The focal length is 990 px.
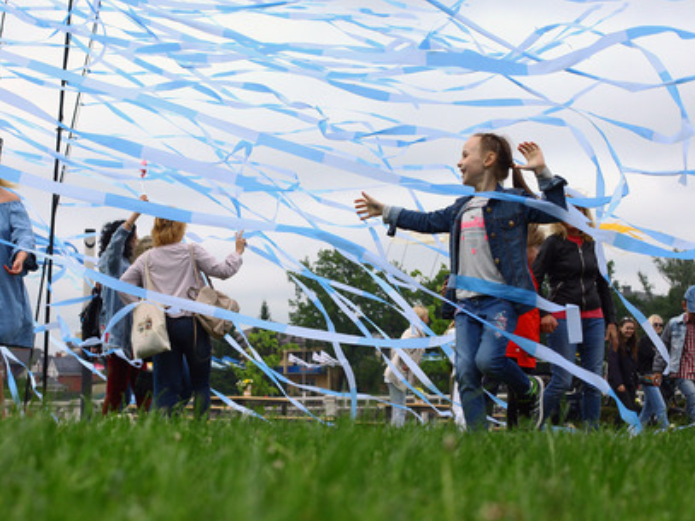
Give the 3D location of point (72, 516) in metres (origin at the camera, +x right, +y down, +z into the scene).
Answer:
(-0.51, 0.47, 1.80)

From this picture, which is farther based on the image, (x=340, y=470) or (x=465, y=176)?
(x=465, y=176)

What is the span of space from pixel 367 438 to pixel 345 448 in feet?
2.06

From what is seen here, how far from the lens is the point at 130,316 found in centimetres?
759

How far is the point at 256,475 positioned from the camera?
226 centimetres

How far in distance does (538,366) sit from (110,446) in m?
8.73

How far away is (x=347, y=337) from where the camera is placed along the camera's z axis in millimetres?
4544

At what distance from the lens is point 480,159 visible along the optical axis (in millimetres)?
5779

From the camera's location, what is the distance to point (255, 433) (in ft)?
13.1

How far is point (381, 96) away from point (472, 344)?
1802 mm

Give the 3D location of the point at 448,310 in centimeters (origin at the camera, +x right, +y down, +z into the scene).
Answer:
(60, 30, 595)

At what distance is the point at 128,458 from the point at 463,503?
1.01 meters

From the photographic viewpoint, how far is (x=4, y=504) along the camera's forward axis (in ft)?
6.52

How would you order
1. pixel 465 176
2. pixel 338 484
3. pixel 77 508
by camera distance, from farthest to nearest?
1. pixel 465 176
2. pixel 338 484
3. pixel 77 508

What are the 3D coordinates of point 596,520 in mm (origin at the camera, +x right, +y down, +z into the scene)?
(540, 562, 2162)

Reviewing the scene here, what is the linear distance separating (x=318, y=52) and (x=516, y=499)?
2.73 metres

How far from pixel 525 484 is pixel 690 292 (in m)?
8.78

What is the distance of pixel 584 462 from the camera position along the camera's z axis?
301 centimetres

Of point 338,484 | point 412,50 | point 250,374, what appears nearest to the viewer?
point 338,484

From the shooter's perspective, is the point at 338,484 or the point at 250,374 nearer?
the point at 338,484

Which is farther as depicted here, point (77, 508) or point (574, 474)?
point (574, 474)

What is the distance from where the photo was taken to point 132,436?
341 centimetres

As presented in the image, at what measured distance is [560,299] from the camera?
731 cm
